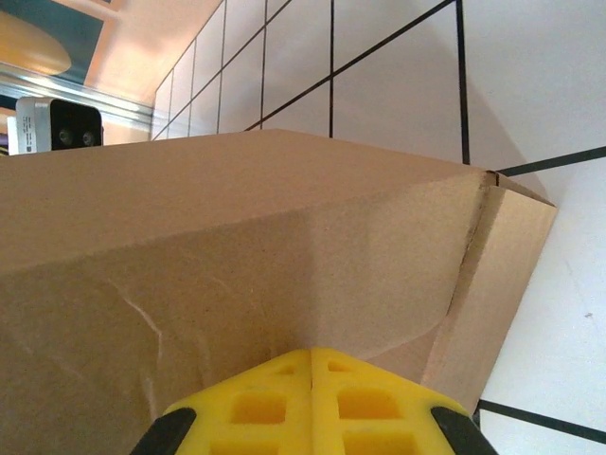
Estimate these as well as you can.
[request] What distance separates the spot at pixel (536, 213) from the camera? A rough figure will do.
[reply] ~13 centimetres
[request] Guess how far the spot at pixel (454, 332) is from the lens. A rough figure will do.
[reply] ~13 centimetres
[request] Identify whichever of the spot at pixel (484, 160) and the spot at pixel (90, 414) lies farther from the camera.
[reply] The spot at pixel (484, 160)
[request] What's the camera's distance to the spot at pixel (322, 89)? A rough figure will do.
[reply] ~28 centimetres
